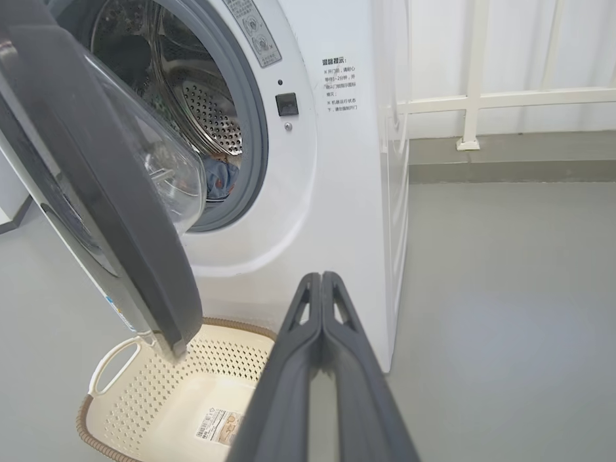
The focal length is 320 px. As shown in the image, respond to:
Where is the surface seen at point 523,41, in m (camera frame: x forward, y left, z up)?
(0.876, -0.607, 0.537)

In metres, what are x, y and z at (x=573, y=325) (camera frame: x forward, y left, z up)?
(0.545, -0.462, -0.164)

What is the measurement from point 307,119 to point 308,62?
57mm

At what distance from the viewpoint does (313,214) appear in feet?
1.202

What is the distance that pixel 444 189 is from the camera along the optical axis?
3.342ft

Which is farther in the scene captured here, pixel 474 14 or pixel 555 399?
pixel 474 14

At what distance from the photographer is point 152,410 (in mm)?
531

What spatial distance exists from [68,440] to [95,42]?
64.1cm

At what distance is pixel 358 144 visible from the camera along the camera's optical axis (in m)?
0.304

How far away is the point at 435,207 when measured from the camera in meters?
0.940

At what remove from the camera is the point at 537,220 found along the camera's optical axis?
2.681 feet

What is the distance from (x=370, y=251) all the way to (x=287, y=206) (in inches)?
4.40

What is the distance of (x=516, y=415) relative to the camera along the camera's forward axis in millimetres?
445

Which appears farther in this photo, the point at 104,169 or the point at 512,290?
the point at 512,290

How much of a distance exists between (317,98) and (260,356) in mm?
401

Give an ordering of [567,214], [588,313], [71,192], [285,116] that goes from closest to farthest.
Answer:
1. [71,192]
2. [285,116]
3. [588,313]
4. [567,214]

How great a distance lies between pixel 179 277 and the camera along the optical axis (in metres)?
0.198

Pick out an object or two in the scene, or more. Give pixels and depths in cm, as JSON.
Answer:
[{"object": "white railing", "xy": [547, 98], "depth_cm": 89.6}]
